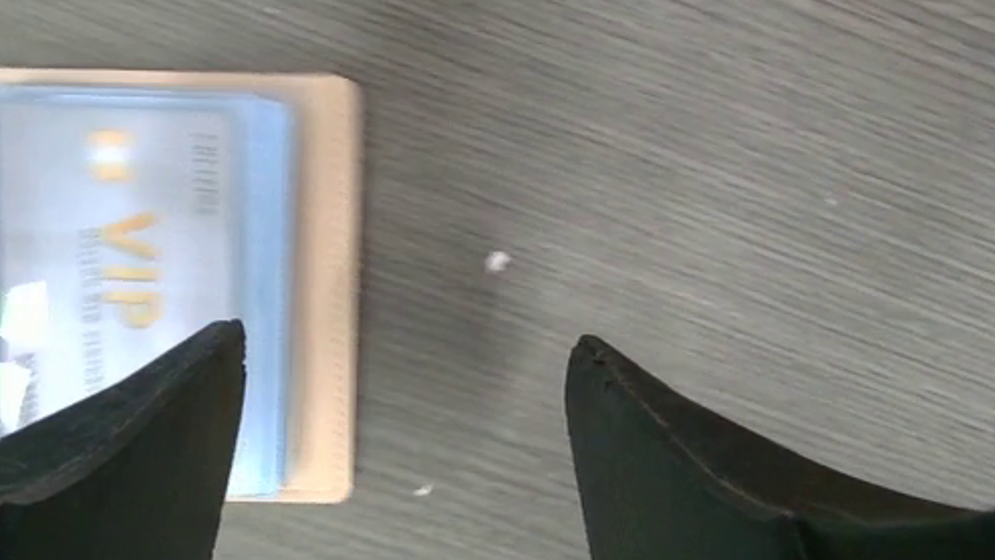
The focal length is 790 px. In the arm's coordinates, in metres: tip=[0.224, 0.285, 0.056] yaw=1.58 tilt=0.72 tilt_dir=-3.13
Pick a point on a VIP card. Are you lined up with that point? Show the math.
VIP card: pixel (111, 256)
Where the gripper would land if it went straight down: (405, 302)
Gap right in the picture ~ -0.067 m
Gap up in the picture ~ 0.013 m
Picture right, in the arm's axes = (cos(yaw), sin(yaw)) = (cos(1.58), sin(1.58)) = (-0.009, 1.000)
Picture up, in the arm's axes = (-sin(yaw), cos(yaw)) = (-1.000, -0.009)
Move = gap right * picture right + gap up * picture up = -0.067 * (-0.009, 1.000) + 0.013 * (-1.000, -0.009) = (-0.012, -0.067) m
Target = tip + move = (0.224, 0.285) + (-0.012, -0.067) = (0.212, 0.218) m
Length of the move = sqrt((-0.012)**2 + (-0.067)**2) = 0.068 m
Lined up (within 0.02 m)? 0.068 >= 0.02, so no
